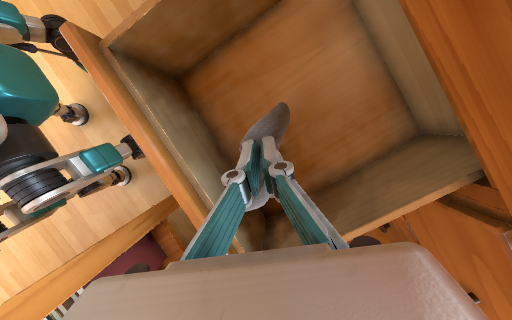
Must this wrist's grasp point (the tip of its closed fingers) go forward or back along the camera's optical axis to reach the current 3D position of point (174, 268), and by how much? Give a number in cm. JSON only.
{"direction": "back", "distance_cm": 11.3}

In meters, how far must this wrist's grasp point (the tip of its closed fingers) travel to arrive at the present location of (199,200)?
0.127

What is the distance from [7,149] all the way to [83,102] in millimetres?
636

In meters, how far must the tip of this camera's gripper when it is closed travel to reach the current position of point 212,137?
0.261

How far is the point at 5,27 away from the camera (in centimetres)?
42.1

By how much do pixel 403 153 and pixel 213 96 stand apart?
0.390 metres

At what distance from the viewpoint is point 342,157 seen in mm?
394

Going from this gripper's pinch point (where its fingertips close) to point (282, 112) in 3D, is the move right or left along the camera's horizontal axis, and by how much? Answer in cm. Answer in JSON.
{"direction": "right", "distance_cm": 2.8}

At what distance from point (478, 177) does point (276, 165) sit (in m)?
0.264

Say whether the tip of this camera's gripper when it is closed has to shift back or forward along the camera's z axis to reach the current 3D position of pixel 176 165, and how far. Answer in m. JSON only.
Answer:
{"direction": "forward", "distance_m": 0.077}

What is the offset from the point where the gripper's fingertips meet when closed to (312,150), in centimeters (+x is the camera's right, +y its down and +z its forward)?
(11.6, -1.7, 22.5)

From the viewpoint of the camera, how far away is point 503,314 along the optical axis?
283mm

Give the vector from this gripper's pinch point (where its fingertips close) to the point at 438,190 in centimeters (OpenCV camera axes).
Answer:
(21.6, 4.0, 5.3)

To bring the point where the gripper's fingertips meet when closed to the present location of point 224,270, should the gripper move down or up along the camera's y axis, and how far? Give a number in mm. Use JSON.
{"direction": "down", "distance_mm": 33}

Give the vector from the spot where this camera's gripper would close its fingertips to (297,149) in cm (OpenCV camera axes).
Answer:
(8.5, -2.0, 22.8)

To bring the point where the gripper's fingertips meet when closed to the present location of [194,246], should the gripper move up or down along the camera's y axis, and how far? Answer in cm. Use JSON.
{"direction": "down", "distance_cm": 4.1}

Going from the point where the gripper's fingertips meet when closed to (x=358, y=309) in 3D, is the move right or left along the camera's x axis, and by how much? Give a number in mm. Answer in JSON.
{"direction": "right", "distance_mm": 16}

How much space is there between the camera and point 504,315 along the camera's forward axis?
282mm

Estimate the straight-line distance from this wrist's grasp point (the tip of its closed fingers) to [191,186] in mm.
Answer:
129

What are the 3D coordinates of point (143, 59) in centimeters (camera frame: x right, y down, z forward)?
(-17.5, -15.6, 29.0)
